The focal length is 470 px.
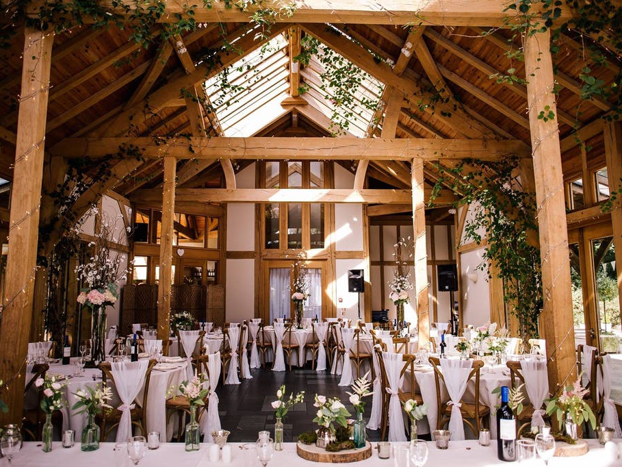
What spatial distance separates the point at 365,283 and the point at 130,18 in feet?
34.1

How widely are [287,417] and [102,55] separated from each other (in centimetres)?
527

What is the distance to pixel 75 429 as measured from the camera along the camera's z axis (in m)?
4.32

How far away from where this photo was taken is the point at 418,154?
7.50 metres

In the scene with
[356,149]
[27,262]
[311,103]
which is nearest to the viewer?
[27,262]

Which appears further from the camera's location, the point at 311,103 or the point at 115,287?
the point at 311,103

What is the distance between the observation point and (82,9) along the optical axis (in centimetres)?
371

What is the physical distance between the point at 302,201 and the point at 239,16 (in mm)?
6259

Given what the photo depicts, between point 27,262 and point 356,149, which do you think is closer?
point 27,262

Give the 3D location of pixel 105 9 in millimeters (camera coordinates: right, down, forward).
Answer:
(-1661, -1813, 3836)

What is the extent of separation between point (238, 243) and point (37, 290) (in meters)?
6.58

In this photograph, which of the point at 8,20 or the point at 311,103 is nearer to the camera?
the point at 8,20

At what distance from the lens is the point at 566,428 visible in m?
2.54

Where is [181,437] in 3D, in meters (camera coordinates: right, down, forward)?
(-1.39, 2.19, 5.09)

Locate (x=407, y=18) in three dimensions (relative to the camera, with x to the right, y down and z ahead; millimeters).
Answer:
(808, -1797, 3976)

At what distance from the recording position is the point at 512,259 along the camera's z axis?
706 cm

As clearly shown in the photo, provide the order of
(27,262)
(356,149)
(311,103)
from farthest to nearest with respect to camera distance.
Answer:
(311,103) → (356,149) → (27,262)

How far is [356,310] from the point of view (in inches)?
523

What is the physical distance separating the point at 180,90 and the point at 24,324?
512 cm

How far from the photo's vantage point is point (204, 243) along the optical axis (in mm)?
13283

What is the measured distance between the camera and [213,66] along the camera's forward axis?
286 inches

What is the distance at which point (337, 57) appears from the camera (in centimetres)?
874

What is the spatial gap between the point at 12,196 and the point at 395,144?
547 centimetres
